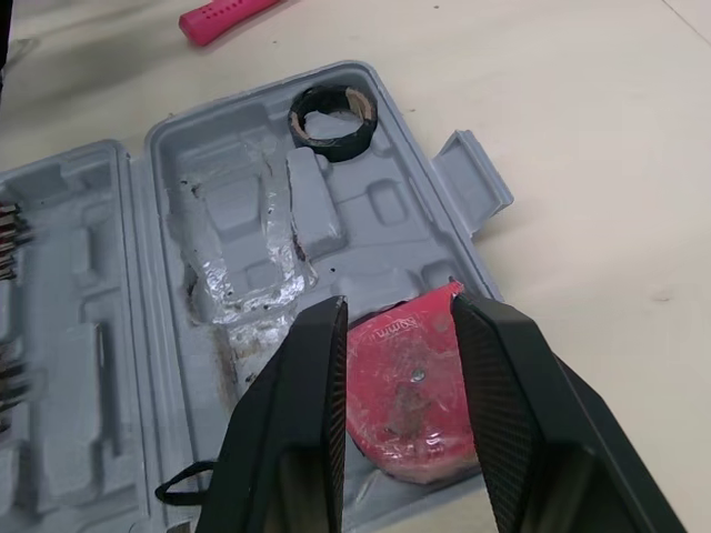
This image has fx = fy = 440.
**Question:** What depth does the camera see the tape roll at x=333, y=117 at (inches)? Tell me briefly.
**Answer:** The z-distance from the camera to the tape roll at x=333, y=117 is 8.9 inches.

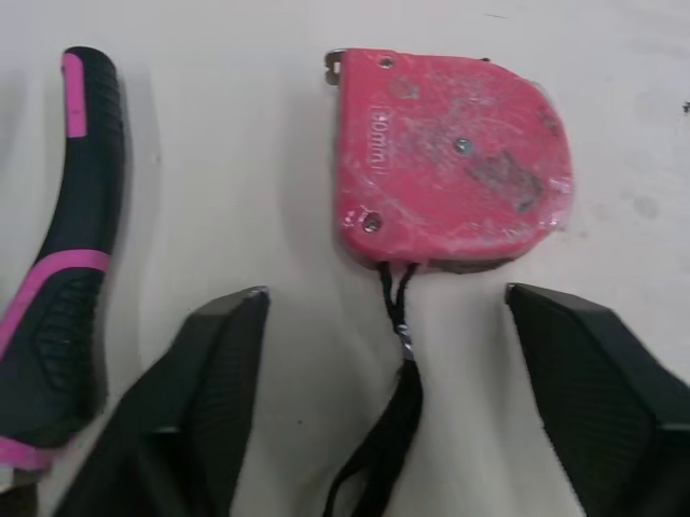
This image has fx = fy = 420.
**Question:** What depth does the camera see the tape measure at x=446, y=157 at (inches)? Tell me briefly.
**Answer:** The z-distance from the camera to the tape measure at x=446, y=157 is 4.1 inches.

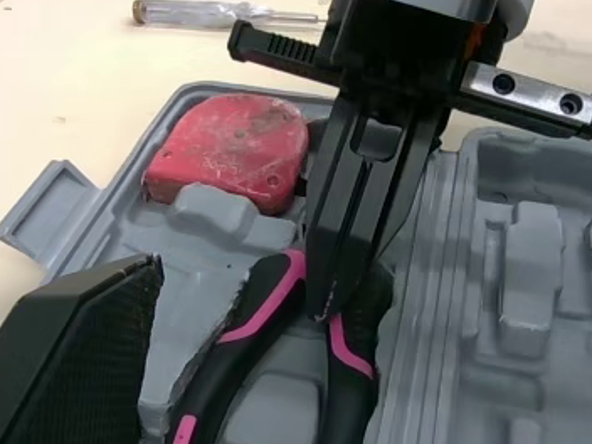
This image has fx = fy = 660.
**Question:** What depth does the camera see the surface at x=510, y=106 at (inches)? Tell me briefly.
**Answer:** The z-distance from the camera to the surface at x=510, y=106 is 6.9 inches.

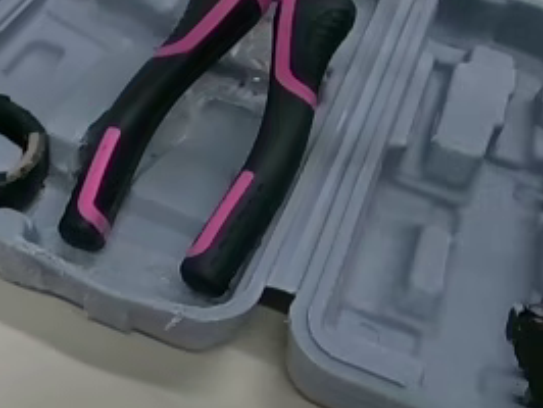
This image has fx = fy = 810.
**Question:** What depth does the camera see the surface at x=501, y=213 at (inches)? Tell me briefly.
**Answer:** The z-distance from the camera to the surface at x=501, y=213 is 9.8 inches.

